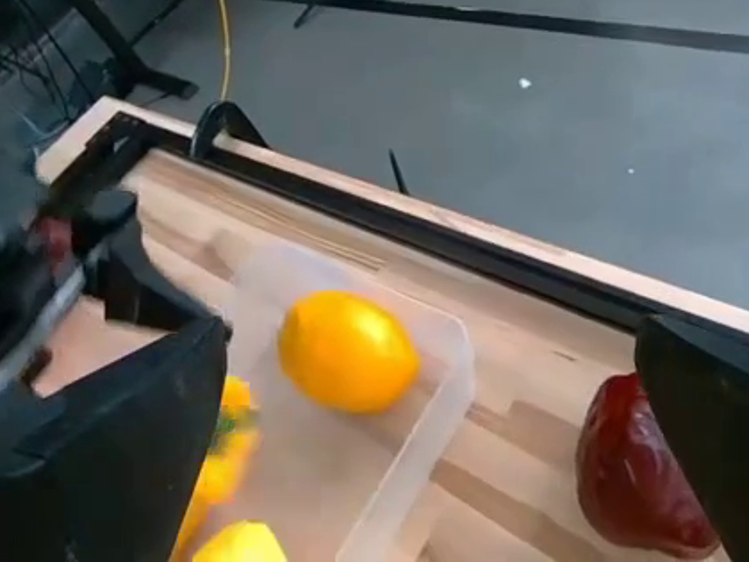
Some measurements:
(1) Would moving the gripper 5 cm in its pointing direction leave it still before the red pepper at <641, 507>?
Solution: yes
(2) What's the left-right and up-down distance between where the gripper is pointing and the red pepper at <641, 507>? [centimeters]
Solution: Adjust 10.5 cm to the right and 14.9 cm down.
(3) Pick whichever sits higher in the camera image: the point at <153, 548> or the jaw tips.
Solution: In the camera image, the jaw tips appear higher than the point at <153, 548>.
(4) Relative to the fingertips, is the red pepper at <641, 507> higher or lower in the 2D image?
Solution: The red pepper at <641, 507> is lower in the 2D image.
